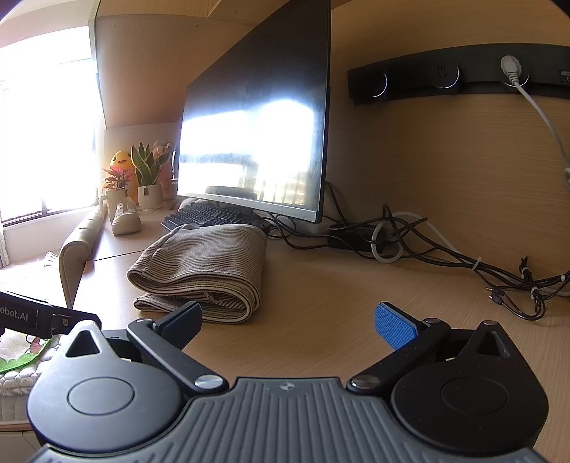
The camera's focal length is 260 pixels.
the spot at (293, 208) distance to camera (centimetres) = 38.1
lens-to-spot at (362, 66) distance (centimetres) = 46.5
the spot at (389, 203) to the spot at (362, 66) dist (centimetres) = 29.5
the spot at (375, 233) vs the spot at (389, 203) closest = spot at (375, 233)
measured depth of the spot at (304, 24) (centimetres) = 33.1
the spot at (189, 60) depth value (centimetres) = 80.5
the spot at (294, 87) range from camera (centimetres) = 36.4
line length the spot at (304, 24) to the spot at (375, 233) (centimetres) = 36.3
